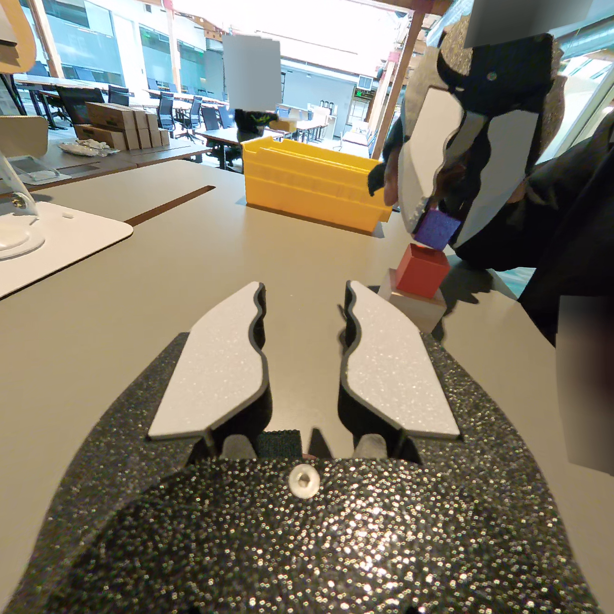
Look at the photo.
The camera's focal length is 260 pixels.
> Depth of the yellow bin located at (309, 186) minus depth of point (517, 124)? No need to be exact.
Depth difference is 32 centimetres.
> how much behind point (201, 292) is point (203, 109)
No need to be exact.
375 centimetres more distance.
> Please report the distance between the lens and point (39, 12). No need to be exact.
It's roughly 464 centimetres from the lens.
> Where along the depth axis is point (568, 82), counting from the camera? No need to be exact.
325 centimetres from the camera.
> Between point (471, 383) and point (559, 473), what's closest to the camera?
It's point (471, 383).
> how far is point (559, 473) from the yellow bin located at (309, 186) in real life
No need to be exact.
My estimate is 48 centimetres.
